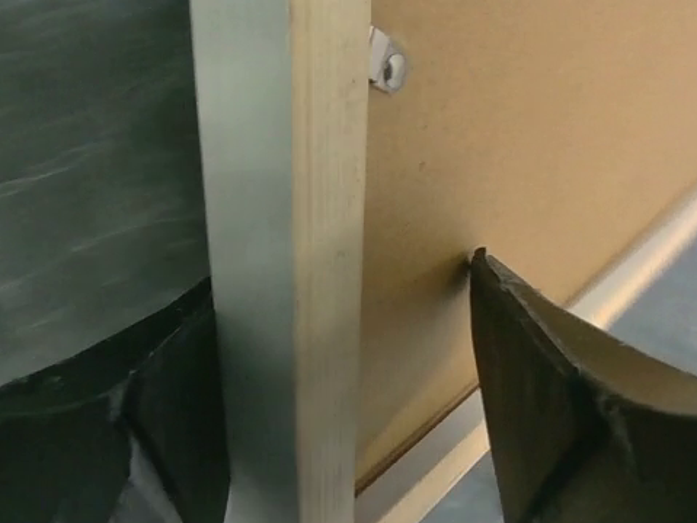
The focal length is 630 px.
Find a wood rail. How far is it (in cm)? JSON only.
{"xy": [281, 64], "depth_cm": 8.6}
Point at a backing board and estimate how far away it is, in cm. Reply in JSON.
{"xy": [571, 64], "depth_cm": 17.8}
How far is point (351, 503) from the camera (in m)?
0.131
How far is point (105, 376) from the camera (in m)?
0.077
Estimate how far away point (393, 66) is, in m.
0.121
